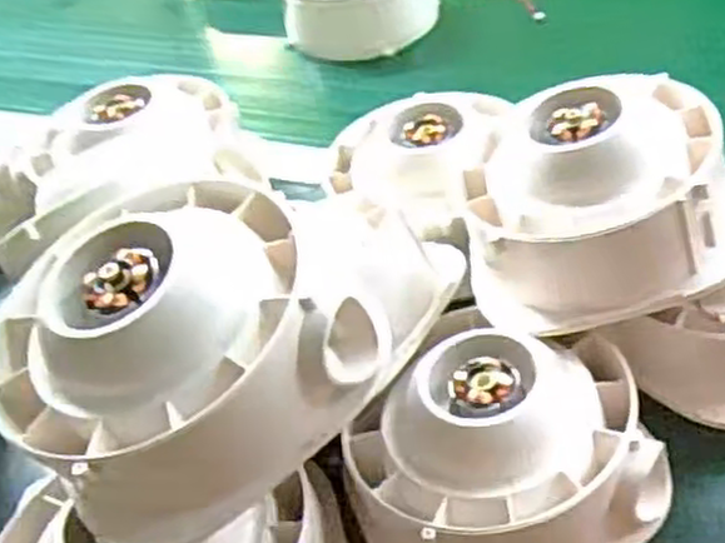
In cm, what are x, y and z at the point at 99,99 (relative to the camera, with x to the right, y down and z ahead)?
(-16.3, -11.0, 64.9)

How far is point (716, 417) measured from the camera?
42.4 centimetres

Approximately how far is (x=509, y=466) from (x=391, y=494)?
5.2 cm

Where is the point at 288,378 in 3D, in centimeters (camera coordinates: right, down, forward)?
(-2.6, 3.9, 35.4)

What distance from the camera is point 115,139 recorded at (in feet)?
2.076

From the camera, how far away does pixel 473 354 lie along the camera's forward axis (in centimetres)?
40.8

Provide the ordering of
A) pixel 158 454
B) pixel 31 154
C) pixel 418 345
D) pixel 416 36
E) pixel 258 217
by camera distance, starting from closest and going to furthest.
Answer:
1. pixel 158 454
2. pixel 258 217
3. pixel 418 345
4. pixel 31 154
5. pixel 416 36

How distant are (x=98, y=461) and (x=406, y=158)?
0.858ft

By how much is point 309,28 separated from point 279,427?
489 mm

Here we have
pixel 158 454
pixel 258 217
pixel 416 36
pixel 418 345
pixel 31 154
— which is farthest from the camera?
pixel 416 36

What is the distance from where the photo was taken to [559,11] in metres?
0.761

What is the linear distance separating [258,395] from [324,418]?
2.9 cm

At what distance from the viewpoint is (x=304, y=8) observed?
0.773m

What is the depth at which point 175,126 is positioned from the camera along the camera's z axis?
64.9cm

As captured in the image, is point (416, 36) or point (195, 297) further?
point (416, 36)

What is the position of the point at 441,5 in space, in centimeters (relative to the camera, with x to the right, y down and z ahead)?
(6.9, -22.8, 81.0)

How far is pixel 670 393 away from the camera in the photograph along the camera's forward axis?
43.5 cm

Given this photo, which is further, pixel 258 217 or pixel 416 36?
pixel 416 36

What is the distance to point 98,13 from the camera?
931 mm

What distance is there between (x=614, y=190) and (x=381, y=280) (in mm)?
113

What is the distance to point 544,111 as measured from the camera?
44.0 centimetres

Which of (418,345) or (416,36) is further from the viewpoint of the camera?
(416,36)

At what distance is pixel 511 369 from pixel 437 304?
68 millimetres
